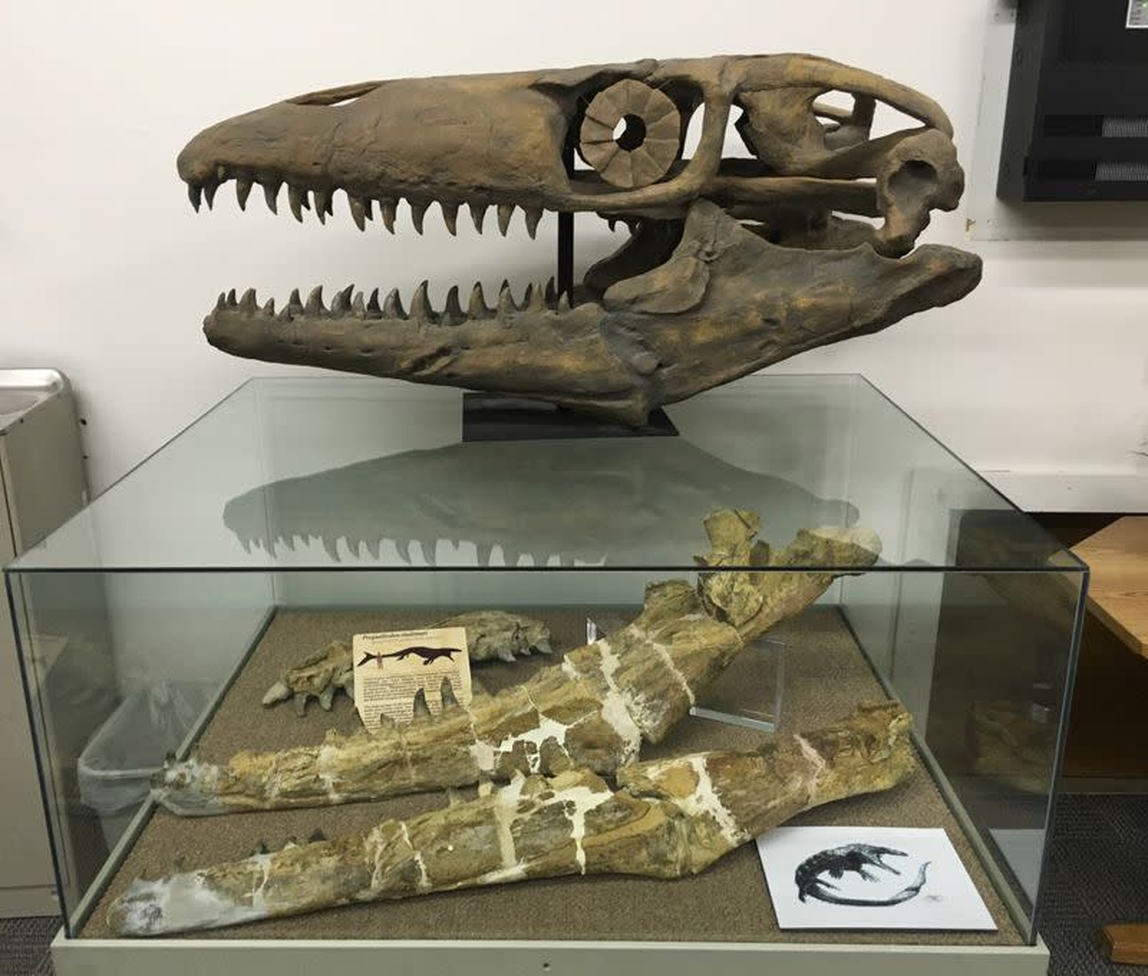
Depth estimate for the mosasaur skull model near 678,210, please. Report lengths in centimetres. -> 189.1 cm.
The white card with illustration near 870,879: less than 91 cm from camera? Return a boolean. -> False
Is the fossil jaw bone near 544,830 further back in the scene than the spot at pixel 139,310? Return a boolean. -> False
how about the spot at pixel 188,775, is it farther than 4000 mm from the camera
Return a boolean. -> False
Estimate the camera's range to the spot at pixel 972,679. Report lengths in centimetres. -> 191.9 cm.
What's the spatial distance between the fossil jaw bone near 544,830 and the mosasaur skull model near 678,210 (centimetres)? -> 73.4 cm.
